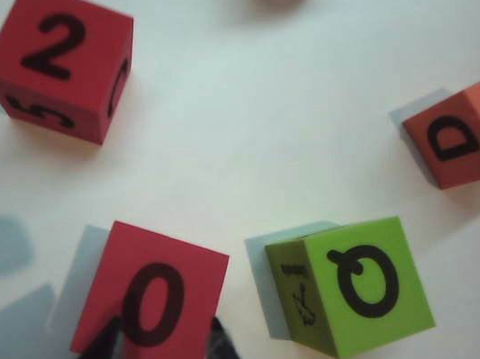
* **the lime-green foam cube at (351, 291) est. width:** 6.7 cm
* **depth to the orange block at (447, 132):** 23.9 cm
